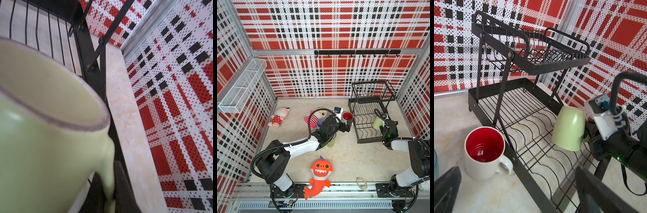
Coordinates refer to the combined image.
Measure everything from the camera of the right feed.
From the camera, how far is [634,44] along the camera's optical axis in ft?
1.67

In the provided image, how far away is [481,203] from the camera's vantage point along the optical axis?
22.8 centimetres

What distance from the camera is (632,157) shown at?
0.894 feet

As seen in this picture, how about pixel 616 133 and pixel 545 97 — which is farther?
pixel 545 97

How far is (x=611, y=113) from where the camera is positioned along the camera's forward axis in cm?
28.3

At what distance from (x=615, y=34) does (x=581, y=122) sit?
401mm

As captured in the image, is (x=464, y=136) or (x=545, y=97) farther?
(x=545, y=97)

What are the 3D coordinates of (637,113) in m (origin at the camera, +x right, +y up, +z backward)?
(0.365, -0.026, -0.547)

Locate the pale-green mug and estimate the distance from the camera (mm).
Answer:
(568, 129), 340 mm

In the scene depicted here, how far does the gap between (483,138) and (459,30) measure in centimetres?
34.1

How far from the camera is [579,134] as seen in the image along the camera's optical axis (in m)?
0.35

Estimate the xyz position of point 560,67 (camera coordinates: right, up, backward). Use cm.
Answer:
(3.9, 7.4, -25.6)

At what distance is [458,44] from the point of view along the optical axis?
36.8 centimetres

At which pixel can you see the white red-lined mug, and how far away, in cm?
(485, 153), 28.6 cm

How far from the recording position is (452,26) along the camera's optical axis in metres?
0.33

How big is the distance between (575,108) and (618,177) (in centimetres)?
26.3

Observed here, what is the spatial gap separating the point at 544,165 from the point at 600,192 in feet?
0.97

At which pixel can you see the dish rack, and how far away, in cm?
[528,118], 45.9 cm

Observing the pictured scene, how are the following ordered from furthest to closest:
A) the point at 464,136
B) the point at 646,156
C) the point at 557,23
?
1. the point at 557,23
2. the point at 464,136
3. the point at 646,156

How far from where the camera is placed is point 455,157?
261 mm
